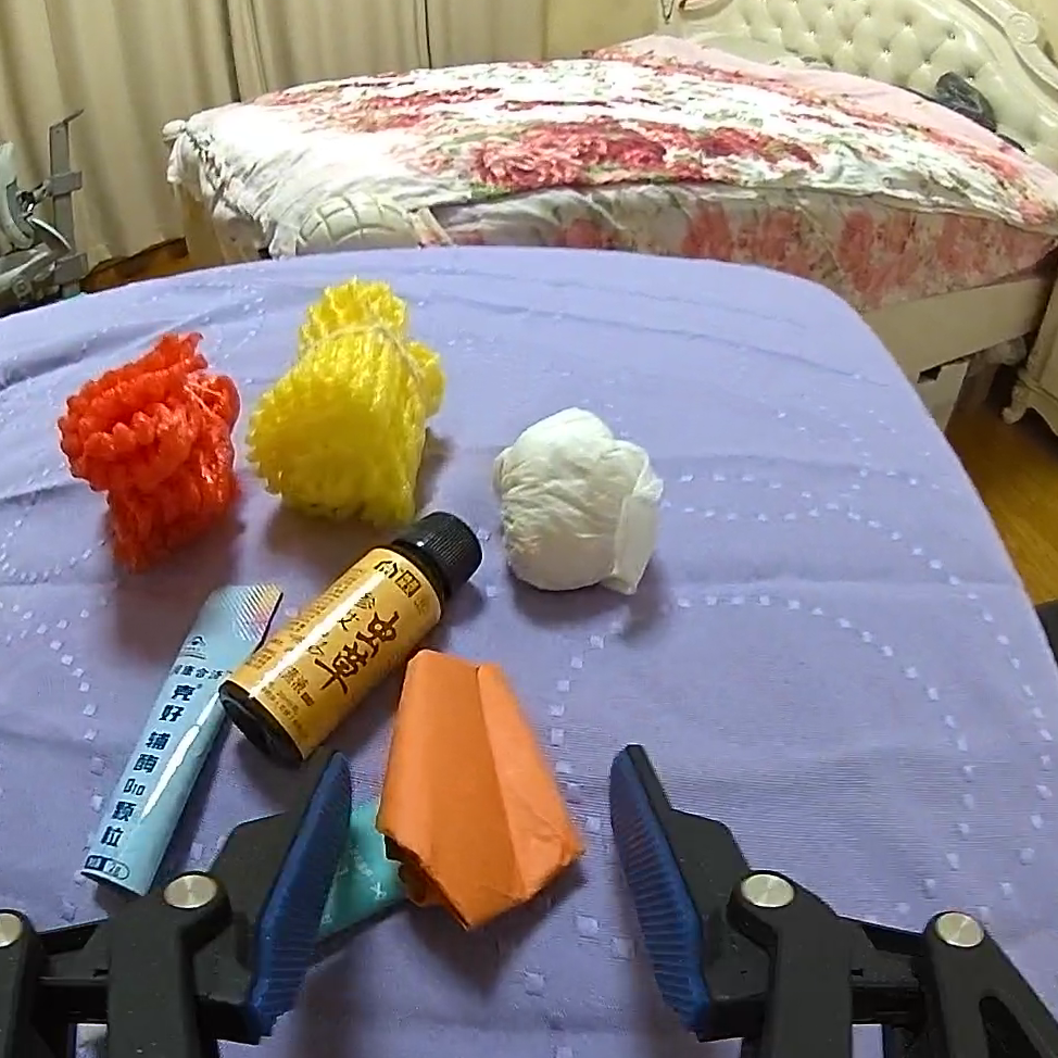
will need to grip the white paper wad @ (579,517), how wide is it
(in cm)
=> 4.0 cm.
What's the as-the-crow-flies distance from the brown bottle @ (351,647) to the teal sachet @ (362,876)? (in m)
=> 0.047 m.
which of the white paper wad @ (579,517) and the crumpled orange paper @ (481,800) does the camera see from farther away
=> The white paper wad.
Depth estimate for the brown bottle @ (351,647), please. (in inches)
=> 5.5 in.
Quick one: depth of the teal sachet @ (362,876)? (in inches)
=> 4.7 in.
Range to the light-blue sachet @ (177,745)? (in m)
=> 0.134 m.
